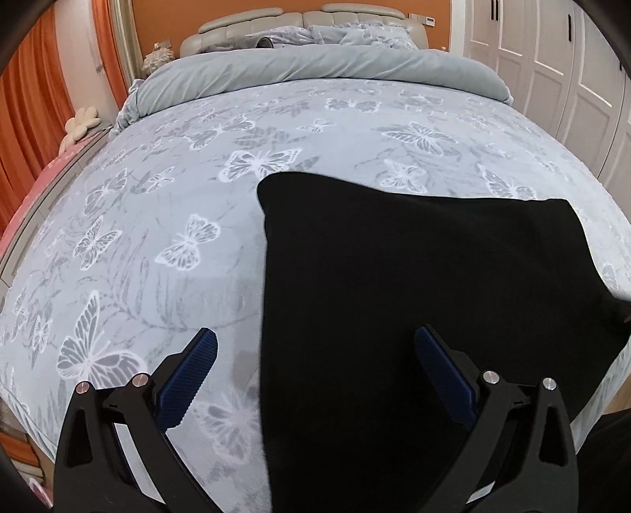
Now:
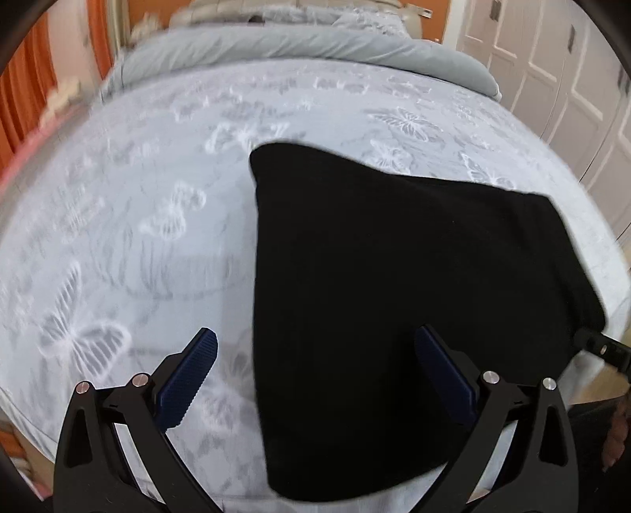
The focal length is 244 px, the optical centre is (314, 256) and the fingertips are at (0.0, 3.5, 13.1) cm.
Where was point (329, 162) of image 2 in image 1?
[337, 188]
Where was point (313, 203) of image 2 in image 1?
[324, 232]
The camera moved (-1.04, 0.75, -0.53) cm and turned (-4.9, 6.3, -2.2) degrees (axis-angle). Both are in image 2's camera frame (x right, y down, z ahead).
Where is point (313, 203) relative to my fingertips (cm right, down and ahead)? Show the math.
Match in image 1: (324, 232)
Lens distortion: small
Corrected for the turn = (324, 232) rotated by (4.9, -6.3, 2.2) degrees = (298, 211)
Shift in x = 298 - 313 = -15 px
Pixels from centre = 298 - 314 = -16 px
Depth = (focal length · move right - pixels from centre · move ahead) / shift = (244 · (-1.04) - (-16) · (-0.53)) / (-15) = (-253.76 - 8.48) / (-15) = -262.24 / (-15) = 17.5 cm
Right of the camera = (x - centre x) · depth / focal length = (313 - 314) · 17.5 / 244 = -0.1 cm
Down from the camera = (y - centre y) · depth / focal length = (203 - 256) · 17.5 / 244 = -3.8 cm
Offset = (right, down, depth) - fingertips = (-0.1, -3.8, 17.5) - (0.0, 3.5, 13.1) = (-0.1, -7.3, 4.4) cm
Would the fingertips close on that exact spot? no
